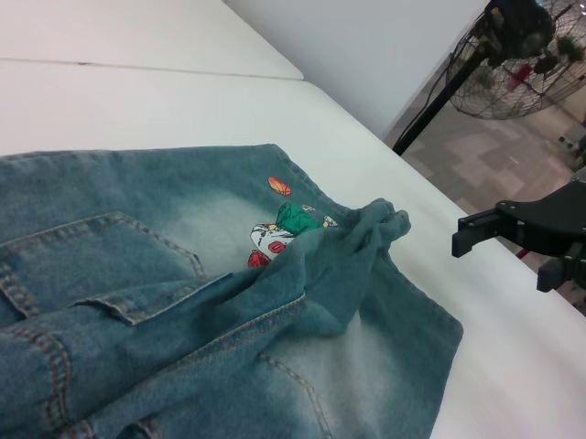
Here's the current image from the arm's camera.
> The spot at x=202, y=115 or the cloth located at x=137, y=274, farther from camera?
the spot at x=202, y=115
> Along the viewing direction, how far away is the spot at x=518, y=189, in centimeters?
322.2 cm
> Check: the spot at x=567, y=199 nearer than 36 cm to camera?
no
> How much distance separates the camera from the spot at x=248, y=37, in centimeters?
91.1 cm
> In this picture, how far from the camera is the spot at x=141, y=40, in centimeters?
64.5 cm
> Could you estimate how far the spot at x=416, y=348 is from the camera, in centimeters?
46.4 cm
